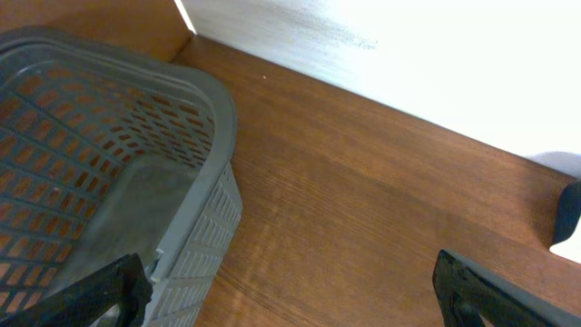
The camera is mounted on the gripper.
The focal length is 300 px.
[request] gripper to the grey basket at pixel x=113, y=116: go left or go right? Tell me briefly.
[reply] Left, I think.
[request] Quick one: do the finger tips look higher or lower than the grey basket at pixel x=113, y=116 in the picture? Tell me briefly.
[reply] In the picture, the finger tips appear lower than the grey basket at pixel x=113, y=116.
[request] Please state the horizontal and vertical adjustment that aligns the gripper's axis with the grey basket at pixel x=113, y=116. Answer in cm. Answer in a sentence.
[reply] Move 26.0cm left and 5.3cm down.
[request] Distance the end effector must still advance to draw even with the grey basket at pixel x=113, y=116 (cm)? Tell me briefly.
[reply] About 34.2cm, forward only.
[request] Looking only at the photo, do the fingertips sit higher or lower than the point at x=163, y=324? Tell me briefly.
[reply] The fingertips are higher in the photo.
